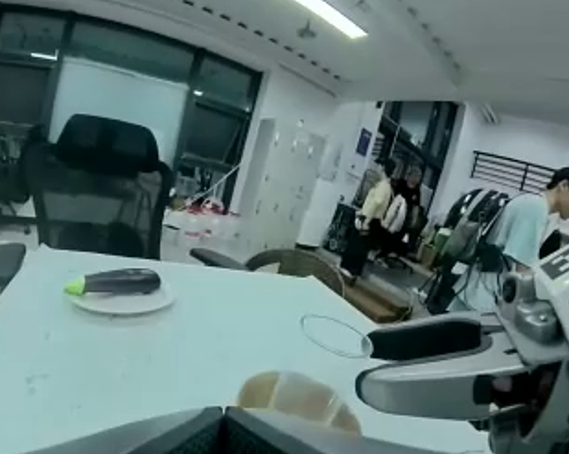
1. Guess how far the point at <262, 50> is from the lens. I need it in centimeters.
Approximately 352.4 centimeters
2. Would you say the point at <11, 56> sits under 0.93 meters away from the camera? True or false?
False
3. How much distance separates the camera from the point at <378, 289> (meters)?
Approximately 3.477 meters
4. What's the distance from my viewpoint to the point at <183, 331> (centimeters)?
Approximately 35.8 centimeters
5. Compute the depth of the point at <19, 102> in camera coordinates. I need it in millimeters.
Approximately 2284 millimeters
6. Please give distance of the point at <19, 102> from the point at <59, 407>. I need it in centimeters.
Approximately 391.0 centimeters
